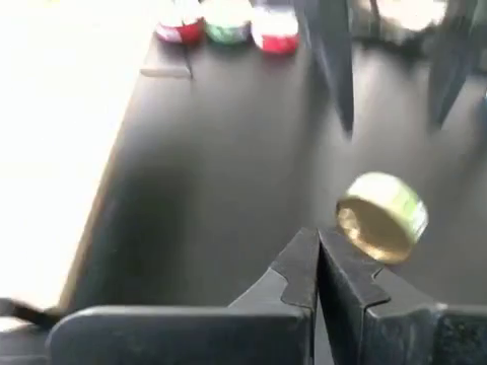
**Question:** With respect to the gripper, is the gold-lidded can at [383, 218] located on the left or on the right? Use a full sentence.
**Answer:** Horizontally, the gold-lidded can at [383, 218] is offset from the gripper to the right.

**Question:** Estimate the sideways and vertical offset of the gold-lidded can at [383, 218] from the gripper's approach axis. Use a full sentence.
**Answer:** The sideways and vertical offset from the gripper's axis to the gold-lidded can at [383, 218] is 76 mm to the right and 78 mm down.

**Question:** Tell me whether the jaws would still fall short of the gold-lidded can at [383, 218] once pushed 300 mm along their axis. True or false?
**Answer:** false

